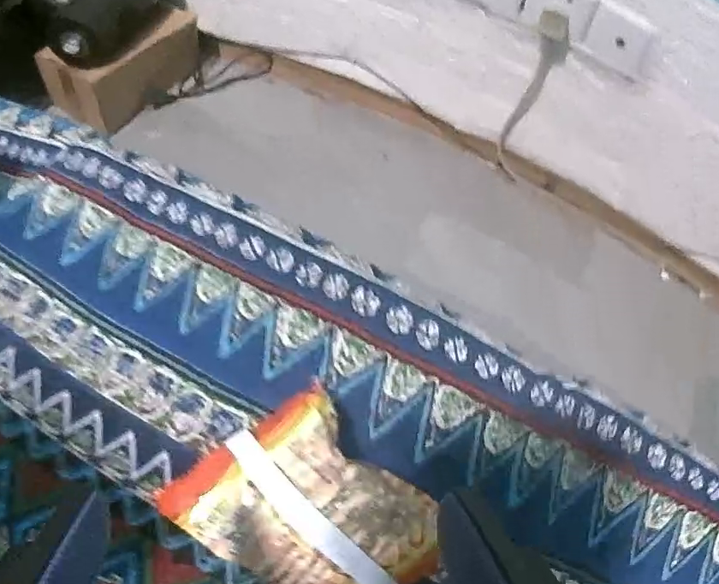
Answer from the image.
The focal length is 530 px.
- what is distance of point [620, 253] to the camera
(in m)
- Approximately 0.757 m.
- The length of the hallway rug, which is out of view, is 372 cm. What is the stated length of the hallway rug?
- The stated length of the hallway rug is 372 cm.
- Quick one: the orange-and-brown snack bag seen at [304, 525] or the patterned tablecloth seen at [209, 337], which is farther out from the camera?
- The patterned tablecloth.
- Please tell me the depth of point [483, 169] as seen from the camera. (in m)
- Approximately 0.798 m.
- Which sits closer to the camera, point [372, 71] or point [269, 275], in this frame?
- Point [269, 275].
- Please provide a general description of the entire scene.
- A crumpled packet with orange, yellow and brown colouring and a pale strip across it lies on a blue textile decorated with zigzags and rows of round motifs. Beyond the textile are a grey floor and a white wall with electrical sockets and a cable, while a cardboard box with a dark object on it stands in the upper left. Two dark gripper fingers are visible at the bottom edge.
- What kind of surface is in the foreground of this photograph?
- The foreground surface is a patterned textile, predominantly blue, with zigzag and banded designs.
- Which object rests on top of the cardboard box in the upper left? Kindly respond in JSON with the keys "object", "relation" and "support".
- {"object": "dark object", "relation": "on", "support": "cardboard box"}
